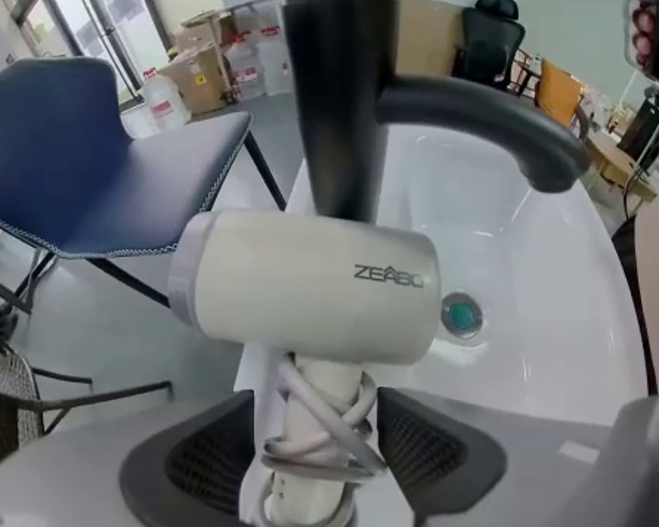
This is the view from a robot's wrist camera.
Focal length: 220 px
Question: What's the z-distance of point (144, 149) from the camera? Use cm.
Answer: 44.4 cm.

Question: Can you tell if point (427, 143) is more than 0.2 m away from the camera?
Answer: Yes.

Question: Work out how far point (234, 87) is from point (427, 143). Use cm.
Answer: 201.5 cm.

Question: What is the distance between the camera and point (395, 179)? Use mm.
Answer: 245 mm.

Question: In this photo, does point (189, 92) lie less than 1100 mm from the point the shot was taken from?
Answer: No.

